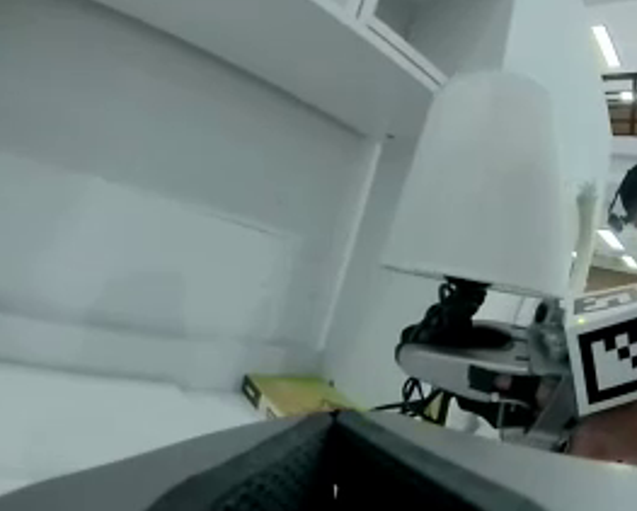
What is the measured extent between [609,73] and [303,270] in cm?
466.1

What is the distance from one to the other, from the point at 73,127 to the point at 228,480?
51.8 cm

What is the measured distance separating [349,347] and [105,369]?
416mm

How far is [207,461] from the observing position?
8.0 centimetres

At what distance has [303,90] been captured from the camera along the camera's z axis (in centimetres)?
54.6

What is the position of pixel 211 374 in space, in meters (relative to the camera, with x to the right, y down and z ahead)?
(-0.179, 0.200, 0.589)

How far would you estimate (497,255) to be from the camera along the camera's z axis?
21.5 centimetres

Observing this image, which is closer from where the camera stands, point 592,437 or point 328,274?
point 592,437

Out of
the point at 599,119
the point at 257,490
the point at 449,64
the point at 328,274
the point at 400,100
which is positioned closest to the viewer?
the point at 257,490

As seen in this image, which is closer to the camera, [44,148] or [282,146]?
[44,148]

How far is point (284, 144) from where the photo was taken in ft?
1.972

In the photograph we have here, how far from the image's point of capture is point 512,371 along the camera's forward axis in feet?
0.739

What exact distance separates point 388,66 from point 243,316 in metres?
0.450

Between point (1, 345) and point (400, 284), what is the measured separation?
2.013 feet

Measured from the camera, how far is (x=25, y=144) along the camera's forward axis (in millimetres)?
395

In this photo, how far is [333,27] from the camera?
339mm

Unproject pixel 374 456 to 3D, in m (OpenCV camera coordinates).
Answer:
(0.014, 0.053, 0.088)

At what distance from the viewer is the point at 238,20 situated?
37.4 centimetres

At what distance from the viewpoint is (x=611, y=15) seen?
107.04 inches

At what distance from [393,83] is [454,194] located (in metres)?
0.257

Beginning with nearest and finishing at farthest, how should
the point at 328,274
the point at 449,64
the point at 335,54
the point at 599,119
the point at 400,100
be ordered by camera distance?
1. the point at 335,54
2. the point at 400,100
3. the point at 449,64
4. the point at 328,274
5. the point at 599,119

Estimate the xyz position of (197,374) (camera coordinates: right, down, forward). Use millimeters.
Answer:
(-200, 196, 576)

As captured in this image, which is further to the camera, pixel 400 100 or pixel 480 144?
pixel 400 100
